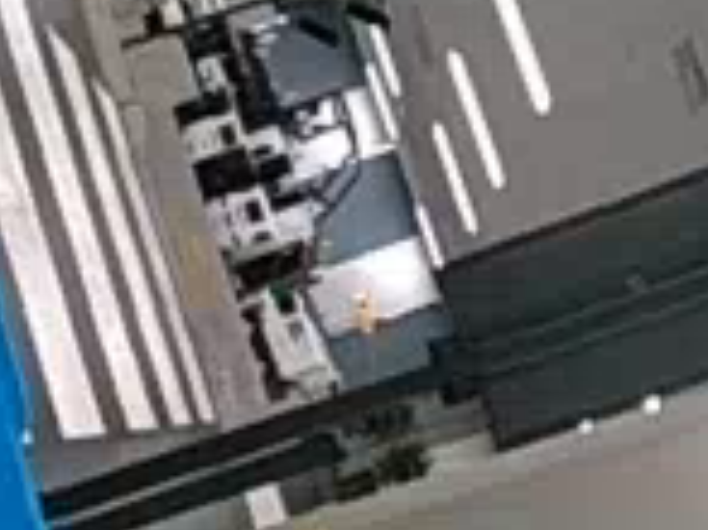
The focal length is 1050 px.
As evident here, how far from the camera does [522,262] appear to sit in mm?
1841

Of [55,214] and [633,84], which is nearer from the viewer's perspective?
[55,214]

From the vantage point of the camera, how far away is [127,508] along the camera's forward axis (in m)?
2.496

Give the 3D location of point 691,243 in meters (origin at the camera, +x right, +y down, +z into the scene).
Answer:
(0.552, -0.032, 1.801)

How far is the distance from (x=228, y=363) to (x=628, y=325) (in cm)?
618.8

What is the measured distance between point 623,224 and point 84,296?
282.6cm

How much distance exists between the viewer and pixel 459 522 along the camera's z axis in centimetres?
243.0

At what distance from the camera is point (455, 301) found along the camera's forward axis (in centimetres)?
181.2

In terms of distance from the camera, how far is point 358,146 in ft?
32.907

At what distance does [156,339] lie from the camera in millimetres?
5542

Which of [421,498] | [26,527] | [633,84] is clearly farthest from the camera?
[633,84]

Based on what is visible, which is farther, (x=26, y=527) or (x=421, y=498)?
(x=421, y=498)

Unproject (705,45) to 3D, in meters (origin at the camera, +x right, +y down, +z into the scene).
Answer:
(1.413, -0.882, 4.482)

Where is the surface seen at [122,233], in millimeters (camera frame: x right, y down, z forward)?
(-1260, -165, 5601)

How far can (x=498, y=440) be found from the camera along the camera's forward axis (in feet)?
5.985

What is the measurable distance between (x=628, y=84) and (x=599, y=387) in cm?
398.7

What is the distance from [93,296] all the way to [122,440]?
646 millimetres

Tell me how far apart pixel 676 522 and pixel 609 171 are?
158.82 inches

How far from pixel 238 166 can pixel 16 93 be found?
5595 millimetres

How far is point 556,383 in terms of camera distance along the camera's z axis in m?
1.789

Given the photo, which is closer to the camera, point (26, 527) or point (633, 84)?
point (26, 527)

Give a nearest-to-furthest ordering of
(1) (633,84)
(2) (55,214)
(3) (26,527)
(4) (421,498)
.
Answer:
(3) (26,527) → (4) (421,498) → (2) (55,214) → (1) (633,84)

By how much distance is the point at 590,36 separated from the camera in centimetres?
586.5
